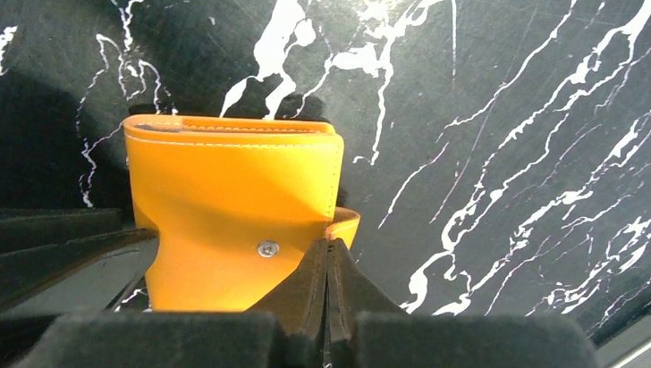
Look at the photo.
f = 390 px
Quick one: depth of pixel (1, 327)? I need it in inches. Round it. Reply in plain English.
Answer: The estimated depth of pixel (1, 327) from the camera is 4 inches.
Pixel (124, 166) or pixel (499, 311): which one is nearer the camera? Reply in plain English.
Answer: Of pixel (124, 166) and pixel (499, 311), the lower depth value goes to pixel (124, 166).
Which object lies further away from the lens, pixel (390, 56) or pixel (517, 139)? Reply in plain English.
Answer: Checking pixel (390, 56) against pixel (517, 139), the farther from the camera turns out to be pixel (517, 139).
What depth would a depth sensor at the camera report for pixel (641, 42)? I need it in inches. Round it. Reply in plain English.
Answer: From the look of it, pixel (641, 42) is 7 inches from the camera.
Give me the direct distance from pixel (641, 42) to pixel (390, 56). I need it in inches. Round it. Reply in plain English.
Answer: Taking depth into account, pixel (641, 42) and pixel (390, 56) are 5 inches apart.
